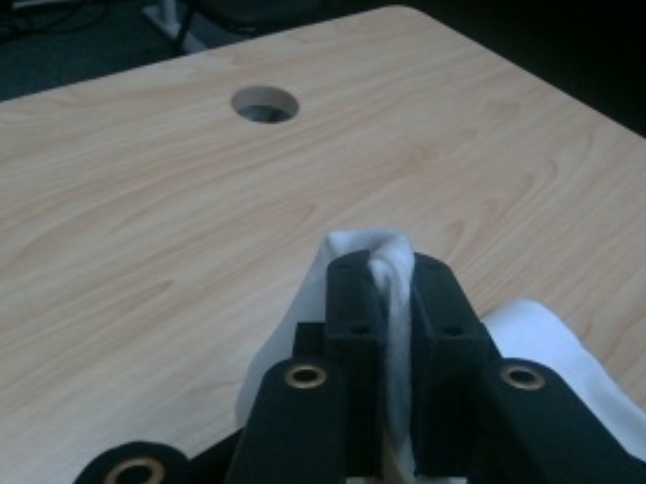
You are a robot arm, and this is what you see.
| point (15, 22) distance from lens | 175.7 cm |
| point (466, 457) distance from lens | 7.4 cm |
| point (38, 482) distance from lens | 18.6 cm |
